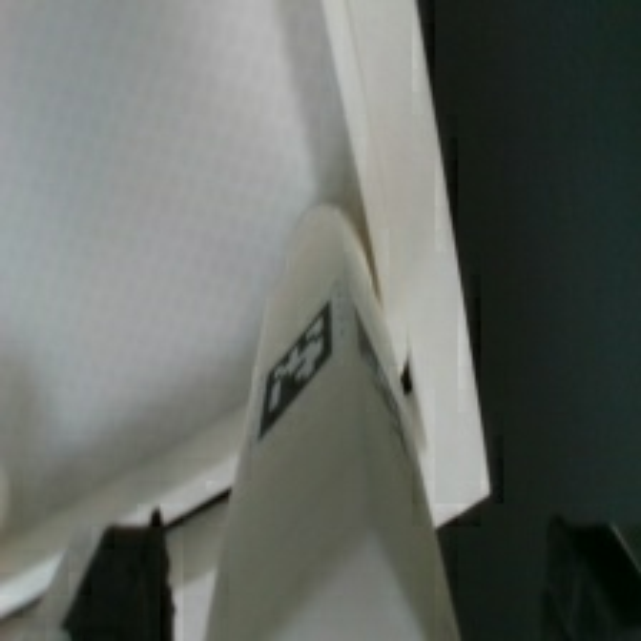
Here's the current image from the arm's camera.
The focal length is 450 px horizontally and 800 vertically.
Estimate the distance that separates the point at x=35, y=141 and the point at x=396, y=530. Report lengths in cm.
About 17.2 cm
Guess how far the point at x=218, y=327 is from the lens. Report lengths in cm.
About 18.8 cm
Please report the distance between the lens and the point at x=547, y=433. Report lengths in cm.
About 20.4 cm
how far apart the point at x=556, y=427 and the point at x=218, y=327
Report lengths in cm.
About 15.1 cm
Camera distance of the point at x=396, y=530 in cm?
About 6.4 cm
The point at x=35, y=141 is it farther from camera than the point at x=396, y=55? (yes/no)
Yes
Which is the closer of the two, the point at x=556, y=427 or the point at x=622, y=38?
The point at x=622, y=38
